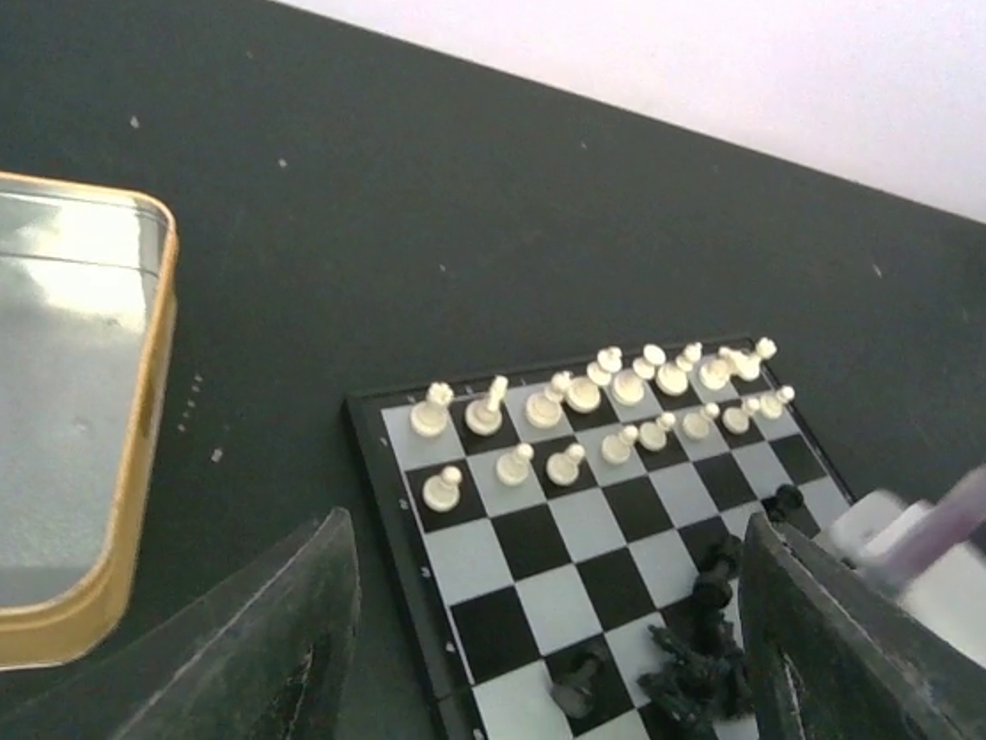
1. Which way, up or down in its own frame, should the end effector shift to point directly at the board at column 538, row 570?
To aim directly at the board at column 538, row 570, the end effector must shift, in its own frame, down.
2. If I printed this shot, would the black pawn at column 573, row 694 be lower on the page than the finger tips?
Yes.
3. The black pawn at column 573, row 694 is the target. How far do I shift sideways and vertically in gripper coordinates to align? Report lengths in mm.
It's 8mm right and 187mm down in the gripper's frame.
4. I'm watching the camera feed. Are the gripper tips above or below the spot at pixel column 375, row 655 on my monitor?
In the 2D image, the gripper tips are above the spot at pixel column 375, row 655.
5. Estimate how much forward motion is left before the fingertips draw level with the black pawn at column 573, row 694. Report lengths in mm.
115mm along the approach axis.
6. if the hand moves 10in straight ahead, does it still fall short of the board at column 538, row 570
no
